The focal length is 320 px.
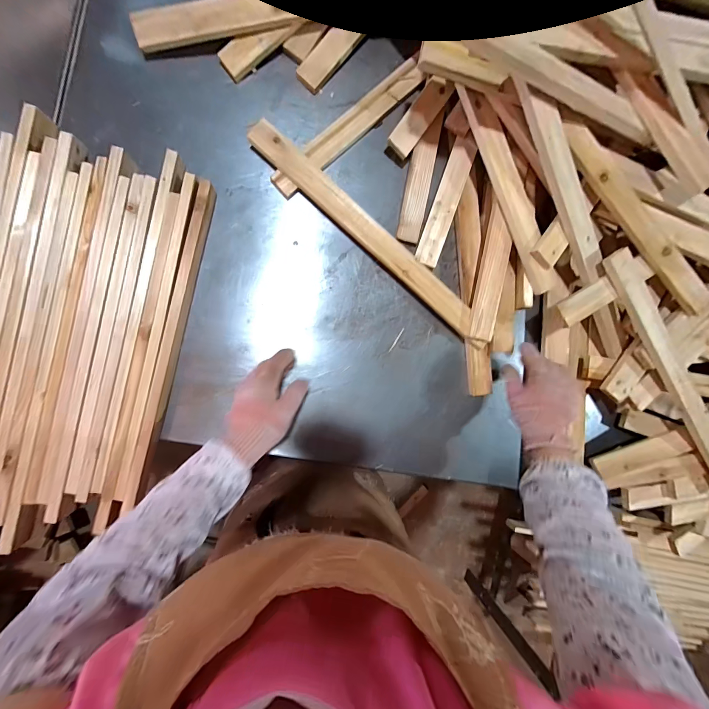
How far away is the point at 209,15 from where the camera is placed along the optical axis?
44.5 cm

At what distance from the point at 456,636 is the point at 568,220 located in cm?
53.9

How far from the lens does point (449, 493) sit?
1269mm

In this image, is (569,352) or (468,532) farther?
(468,532)

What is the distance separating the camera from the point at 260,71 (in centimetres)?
48.6

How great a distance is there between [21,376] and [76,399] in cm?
7.3

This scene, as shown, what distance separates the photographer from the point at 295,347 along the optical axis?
1.755ft

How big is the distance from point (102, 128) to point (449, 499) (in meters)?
1.41

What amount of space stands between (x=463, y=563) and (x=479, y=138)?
1.42 m

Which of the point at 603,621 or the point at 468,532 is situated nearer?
the point at 603,621

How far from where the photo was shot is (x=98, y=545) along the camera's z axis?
327mm

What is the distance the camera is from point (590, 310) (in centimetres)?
49.3

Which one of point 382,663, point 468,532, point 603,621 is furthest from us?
point 468,532

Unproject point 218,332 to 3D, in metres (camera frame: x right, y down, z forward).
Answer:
(-0.219, -0.036, 0.518)

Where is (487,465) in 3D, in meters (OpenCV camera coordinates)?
(0.238, 0.198, 0.573)

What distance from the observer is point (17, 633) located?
9.80 inches

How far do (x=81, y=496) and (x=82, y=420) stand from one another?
0.361 feet

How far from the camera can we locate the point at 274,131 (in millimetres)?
474

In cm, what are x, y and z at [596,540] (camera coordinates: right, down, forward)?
(25.7, 19.7, 34.0)

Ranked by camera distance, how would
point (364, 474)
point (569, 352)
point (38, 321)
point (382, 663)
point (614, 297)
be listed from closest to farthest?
point (382, 663) < point (38, 321) < point (614, 297) < point (569, 352) < point (364, 474)

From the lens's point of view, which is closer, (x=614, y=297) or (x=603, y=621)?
(x=603, y=621)

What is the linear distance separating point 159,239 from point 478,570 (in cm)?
151.7

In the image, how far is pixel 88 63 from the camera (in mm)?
455
